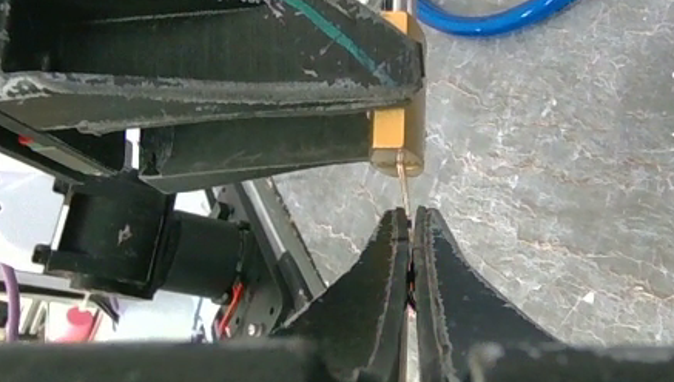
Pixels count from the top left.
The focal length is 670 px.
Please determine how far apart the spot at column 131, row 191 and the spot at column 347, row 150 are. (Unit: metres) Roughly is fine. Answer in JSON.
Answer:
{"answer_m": 0.34}
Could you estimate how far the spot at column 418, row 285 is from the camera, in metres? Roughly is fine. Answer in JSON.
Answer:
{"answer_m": 0.10}
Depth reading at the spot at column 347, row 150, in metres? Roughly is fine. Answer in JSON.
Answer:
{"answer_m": 0.18}
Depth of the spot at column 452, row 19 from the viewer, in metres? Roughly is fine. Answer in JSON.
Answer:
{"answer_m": 0.38}
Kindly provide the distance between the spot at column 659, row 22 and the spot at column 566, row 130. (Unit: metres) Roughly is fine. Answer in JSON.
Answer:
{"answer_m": 0.06}
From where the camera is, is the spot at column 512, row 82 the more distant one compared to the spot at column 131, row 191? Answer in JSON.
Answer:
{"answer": false}
